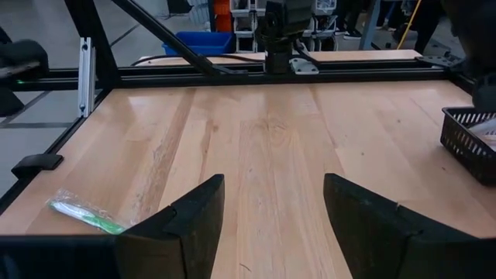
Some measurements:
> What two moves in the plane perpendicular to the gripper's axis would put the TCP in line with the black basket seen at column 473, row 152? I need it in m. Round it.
The in-plane displacement from the gripper axis to the black basket seen at column 473, row 152 amounts to 0.27 m to the right and 0.07 m down.
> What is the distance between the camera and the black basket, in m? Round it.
Along the camera's viewing axis, the black basket is 0.31 m out.
